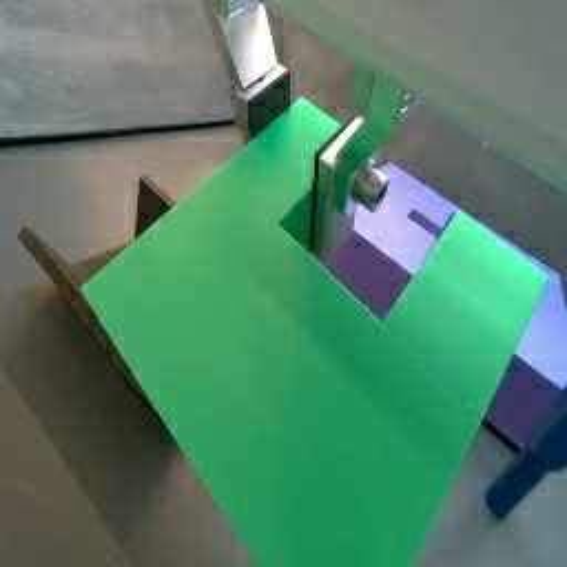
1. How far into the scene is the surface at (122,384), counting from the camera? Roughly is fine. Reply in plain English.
Maybe 0.20 m.
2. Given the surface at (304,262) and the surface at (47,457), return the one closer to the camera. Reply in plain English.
the surface at (304,262)
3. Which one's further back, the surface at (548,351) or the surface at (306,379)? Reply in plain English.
Farther: the surface at (548,351)
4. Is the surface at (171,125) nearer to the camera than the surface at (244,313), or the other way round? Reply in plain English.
It's the surface at (244,313).
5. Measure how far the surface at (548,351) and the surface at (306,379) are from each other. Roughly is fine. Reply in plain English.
I get 0.28 m.
